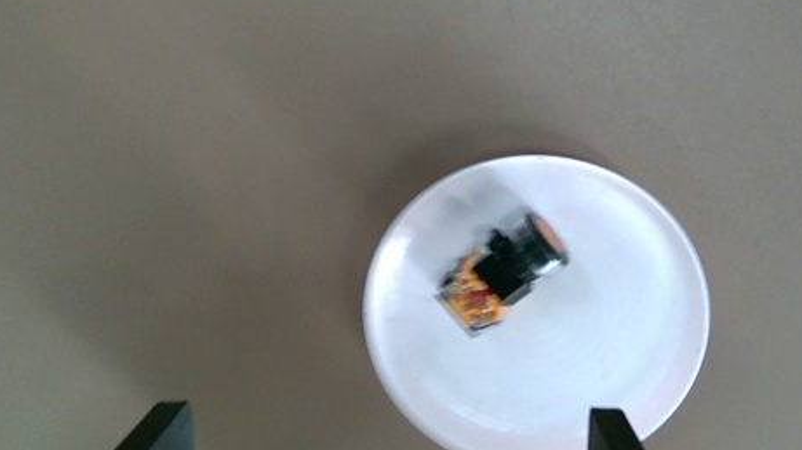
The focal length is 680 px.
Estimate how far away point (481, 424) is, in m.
0.395
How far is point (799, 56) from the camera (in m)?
0.339
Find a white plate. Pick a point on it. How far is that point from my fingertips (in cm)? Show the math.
Where the fingertips would meet: at (396, 423), depth ≈ 16.4 cm
White plate: at (608, 332), depth ≈ 37.6 cm
Forward = object depth - fingertip depth = 37.6 - 16.4 = 21.2 cm
Right of the fingertips ≈ 10.4 cm
Down from the fingertips ≈ 2.7 cm
Straight-line distance = √(forward² + right² + down²) = √(21.2² + 10.4² + 2.7²) = 23.8 cm
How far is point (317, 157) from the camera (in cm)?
37.9
